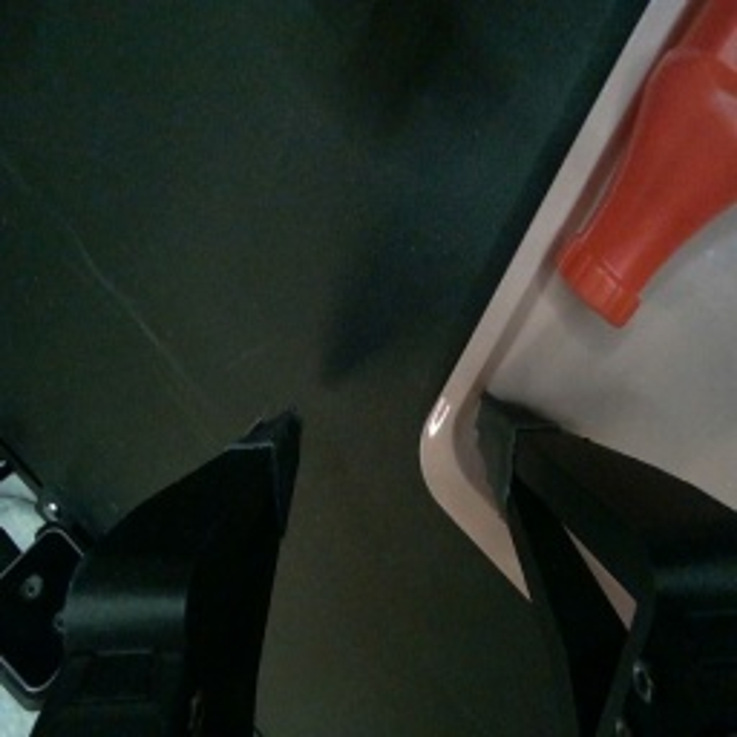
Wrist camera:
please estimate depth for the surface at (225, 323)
Roughly 0.170 m.
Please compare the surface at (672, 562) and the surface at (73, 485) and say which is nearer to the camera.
Going with the surface at (672, 562).
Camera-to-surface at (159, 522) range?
0.082 m from the camera.
